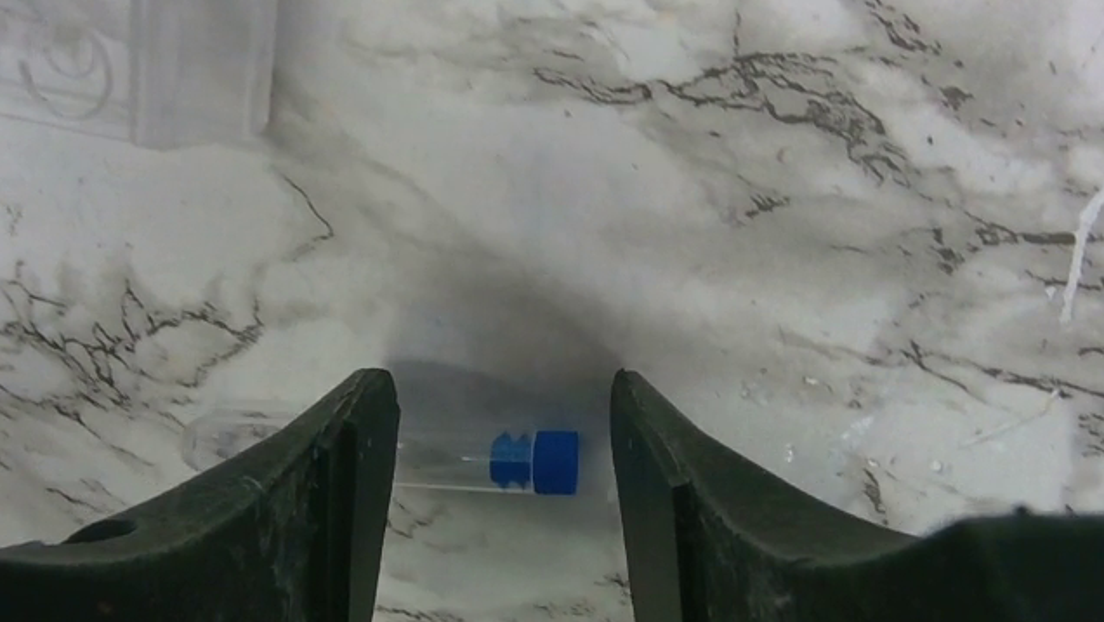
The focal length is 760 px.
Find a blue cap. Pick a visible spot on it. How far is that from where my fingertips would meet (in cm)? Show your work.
Where the fingertips would meet: at (501, 388), depth ≈ 14.9 cm
Blue cap: at (558, 443), depth ≈ 15.3 cm
Ahead = object depth - fingertip depth = 15.3 - 14.9 = 0.4 cm
Right of the fingertips ≈ 1.1 cm
Down from the fingertips ≈ 1.2 cm
Distance = √(ahead² + right² + down²) = √(0.4² + 1.1² + 1.2²) = 1.7 cm
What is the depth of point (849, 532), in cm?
7.1
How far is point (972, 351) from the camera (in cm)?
14.2
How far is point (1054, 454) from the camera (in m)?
0.15
